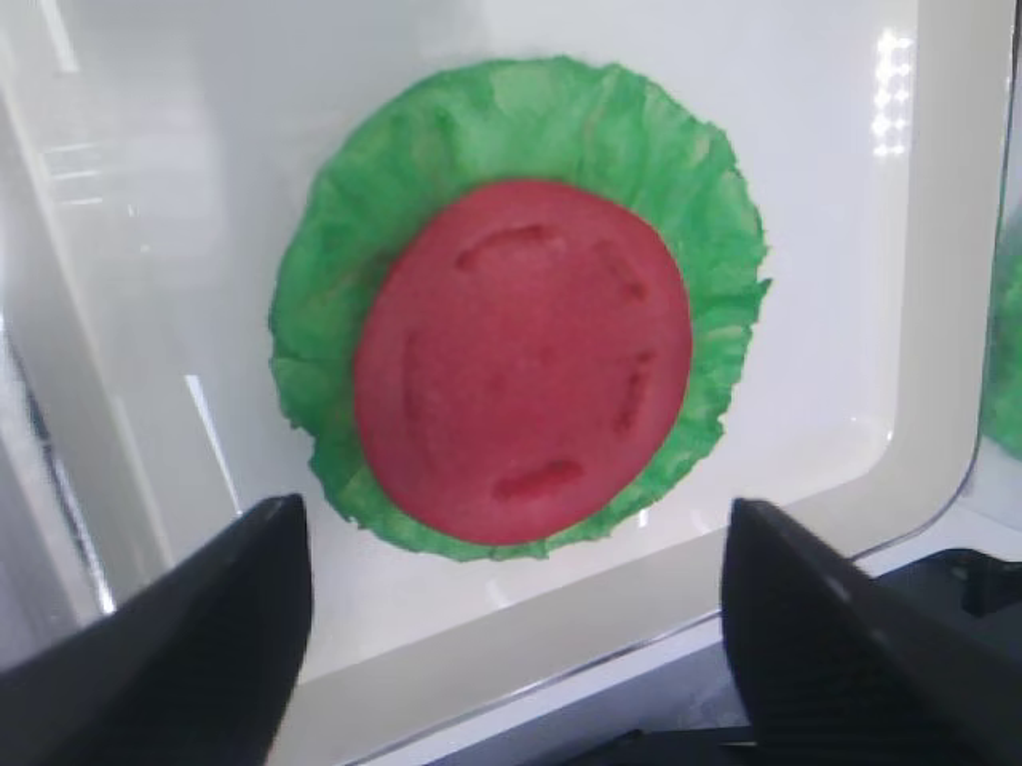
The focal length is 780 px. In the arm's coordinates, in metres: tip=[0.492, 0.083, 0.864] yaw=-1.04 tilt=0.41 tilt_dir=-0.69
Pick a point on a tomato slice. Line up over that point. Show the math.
Tomato slice: at (522, 359)
Going straight down, the gripper lands at: (420, 423)
Offset right in the image ~ 0.023 m
Offset up in the image ~ 0.012 m
Image right, in the arm's axes = (cos(yaw), sin(yaw)) = (cos(-1.04), sin(-1.04)) = (0.506, -0.862)
Image up, in the arm's axes = (-sin(yaw), cos(yaw)) = (0.862, 0.506)
Move = offset right * image right + offset up * image up = 0.023 * (0.506, -0.862) + 0.012 * (0.862, 0.506) = (0.022, -0.014) m
Target = tip + move = (0.492, 0.083) + (0.022, -0.014) = (0.514, 0.069) m
Distance to move = sqrt(0.022**2 + (-0.014)**2) = 0.026 m
Lined up to begin with (within 0.02 m)? 0.026 >= 0.02, so no
